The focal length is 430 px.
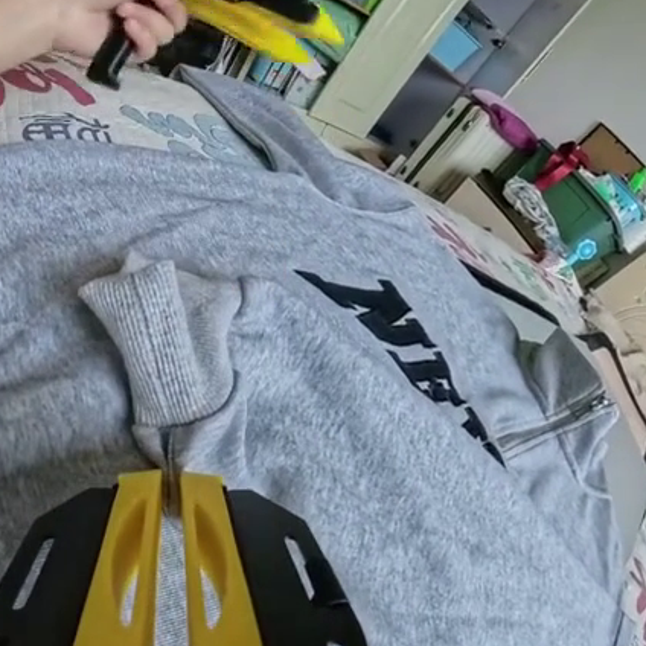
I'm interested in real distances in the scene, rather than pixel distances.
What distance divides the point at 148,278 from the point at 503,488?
1.118 feet

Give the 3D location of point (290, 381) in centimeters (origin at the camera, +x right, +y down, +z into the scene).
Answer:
(-2.0, 3.6, 27.3)

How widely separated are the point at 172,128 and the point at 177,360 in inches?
18.37

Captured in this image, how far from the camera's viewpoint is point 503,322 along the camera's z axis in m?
0.71

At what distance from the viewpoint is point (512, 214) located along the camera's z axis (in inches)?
85.54

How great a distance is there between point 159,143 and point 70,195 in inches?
8.63

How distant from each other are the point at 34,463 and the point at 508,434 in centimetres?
45.8

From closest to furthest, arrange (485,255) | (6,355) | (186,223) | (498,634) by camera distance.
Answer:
(6,355)
(498,634)
(186,223)
(485,255)

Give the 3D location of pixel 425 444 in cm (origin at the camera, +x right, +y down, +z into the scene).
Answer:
(7.9, 8.4, 32.1)

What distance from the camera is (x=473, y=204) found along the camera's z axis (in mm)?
2264

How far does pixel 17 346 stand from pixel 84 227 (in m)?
0.13

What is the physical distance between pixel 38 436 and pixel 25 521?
0.04m

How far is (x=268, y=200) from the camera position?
0.49 metres

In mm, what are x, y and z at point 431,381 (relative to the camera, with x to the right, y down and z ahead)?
(103, 49, 417)

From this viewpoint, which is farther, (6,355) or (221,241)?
(221,241)

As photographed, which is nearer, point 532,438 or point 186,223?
point 186,223

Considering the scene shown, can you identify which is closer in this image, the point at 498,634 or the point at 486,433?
the point at 498,634

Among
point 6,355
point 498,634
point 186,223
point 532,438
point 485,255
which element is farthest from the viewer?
point 485,255

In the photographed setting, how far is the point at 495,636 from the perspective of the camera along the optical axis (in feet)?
0.85

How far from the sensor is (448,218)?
1.17 m

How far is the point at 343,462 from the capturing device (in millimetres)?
262

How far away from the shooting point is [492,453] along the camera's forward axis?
409 mm

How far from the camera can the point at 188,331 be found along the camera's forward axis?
0.21 m
